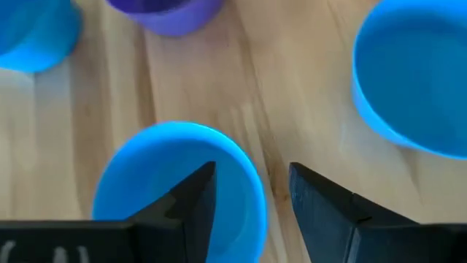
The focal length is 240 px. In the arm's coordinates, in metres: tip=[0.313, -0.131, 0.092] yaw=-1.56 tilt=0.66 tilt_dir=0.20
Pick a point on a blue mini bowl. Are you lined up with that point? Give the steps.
Blue mini bowl: pixel (30, 36)
Where the gripper would land if lowered vertically: (264, 188)
Error right in the image: about -0.199 m
Error up in the image: about 0.130 m
Image right, in the arm's axes = (cos(yaw), sin(yaw)) = (cos(-1.56), sin(-1.56)) = (0.011, -1.000)
Image up, in the arm's axes = (-sin(yaw), cos(yaw)) = (1.000, 0.011)
Move = error right * image right + error up * image up = -0.199 * (0.011, -1.000) + 0.130 * (1.000, 0.011) = (0.128, 0.200) m
New position = tip + move = (0.313, -0.131) + (0.128, 0.200) = (0.441, 0.069) m
Distance to move = sqrt(0.128^2 + 0.200^2) = 0.237 m
Lined up (within 0.02 m)? 0.237 >= 0.02, so no
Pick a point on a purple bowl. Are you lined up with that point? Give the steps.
Purple bowl: pixel (172, 17)
Where the gripper would land if lowered vertically: (264, 188)
Error right in the image: about -0.068 m
Error up in the image: about 0.135 m
Image right, in the arm's axes = (cos(yaw), sin(yaw)) = (cos(-1.56), sin(-1.56)) = (0.011, -1.000)
Image up, in the arm's axes = (-sin(yaw), cos(yaw)) = (1.000, 0.011)
Move = error right * image right + error up * image up = -0.068 * (0.011, -1.000) + 0.135 * (1.000, 0.011) = (0.134, 0.069) m
New position = tip + move = (0.313, -0.131) + (0.134, 0.069) = (0.447, -0.062) m
Distance to move = sqrt(0.134^2 + 0.069^2) = 0.151 m
Lined up (within 0.02 m)? 0.151 >= 0.02, so no
